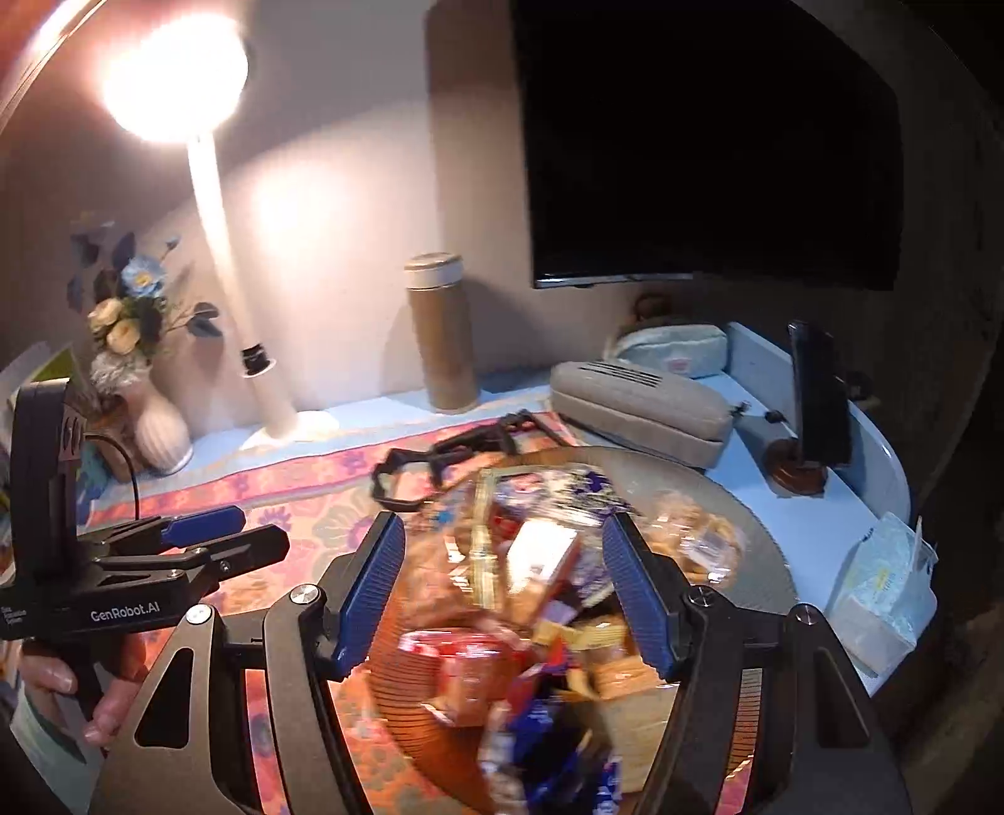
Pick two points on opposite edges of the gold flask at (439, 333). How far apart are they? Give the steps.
Actual size ≈ 6.7 cm
Endpoints: (415, 337), (471, 328)
Size in the image = √((471 - 415)² + (337 - 328)²) = 57 px
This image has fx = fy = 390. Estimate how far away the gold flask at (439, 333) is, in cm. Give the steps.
Distance from the camera = focal length · actual size / size in the image = 390 · 6.7 / 57 = 45.8 cm
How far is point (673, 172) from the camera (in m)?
0.343
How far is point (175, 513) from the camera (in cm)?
35.3
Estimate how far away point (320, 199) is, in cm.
38.4
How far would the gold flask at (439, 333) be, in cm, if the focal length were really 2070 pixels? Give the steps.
Distance from the camera = focal length · actual size / size in the image = 2070 · 6.7 / 57 = 243.3 cm
